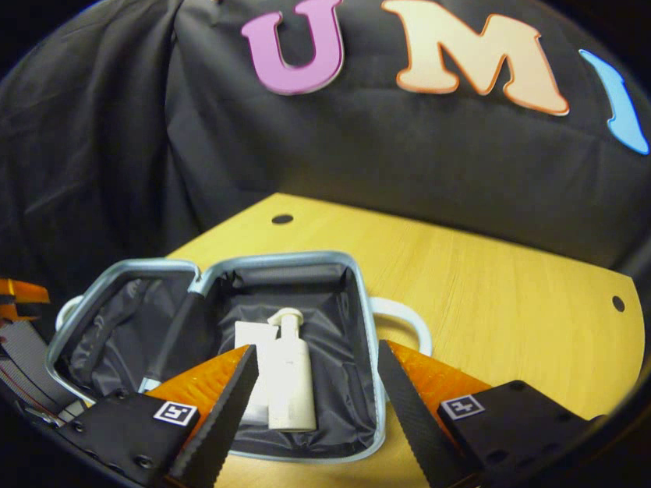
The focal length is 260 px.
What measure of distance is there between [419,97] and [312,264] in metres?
0.426

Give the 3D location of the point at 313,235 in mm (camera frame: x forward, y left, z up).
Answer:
(554, 26, 21)

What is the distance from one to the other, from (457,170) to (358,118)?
248 millimetres

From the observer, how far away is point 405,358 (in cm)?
11.7

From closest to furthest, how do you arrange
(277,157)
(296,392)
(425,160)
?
(296,392), (425,160), (277,157)

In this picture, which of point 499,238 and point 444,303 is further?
point 499,238

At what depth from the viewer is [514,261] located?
0.424 m

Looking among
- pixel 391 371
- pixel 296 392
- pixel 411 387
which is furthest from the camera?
pixel 296 392

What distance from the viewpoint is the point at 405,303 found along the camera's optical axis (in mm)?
373

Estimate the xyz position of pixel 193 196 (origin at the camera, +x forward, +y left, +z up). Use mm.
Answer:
(879, 524, 214)

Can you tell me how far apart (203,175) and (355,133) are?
0.585 m

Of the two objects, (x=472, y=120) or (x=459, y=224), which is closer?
(x=472, y=120)

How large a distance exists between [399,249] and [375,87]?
39.4cm

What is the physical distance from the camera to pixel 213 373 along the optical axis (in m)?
0.101

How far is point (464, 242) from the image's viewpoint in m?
0.500

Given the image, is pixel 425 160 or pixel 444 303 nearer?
pixel 444 303

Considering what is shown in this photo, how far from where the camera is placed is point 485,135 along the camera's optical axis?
1.242 ft

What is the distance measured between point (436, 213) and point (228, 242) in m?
0.496

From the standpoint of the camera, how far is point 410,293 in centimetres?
39.1

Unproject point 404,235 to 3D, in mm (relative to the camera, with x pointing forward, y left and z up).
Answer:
(537, -176, 21)

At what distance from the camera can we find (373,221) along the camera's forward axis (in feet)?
1.955

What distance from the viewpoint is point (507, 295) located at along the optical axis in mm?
350

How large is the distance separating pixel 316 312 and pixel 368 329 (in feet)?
0.359
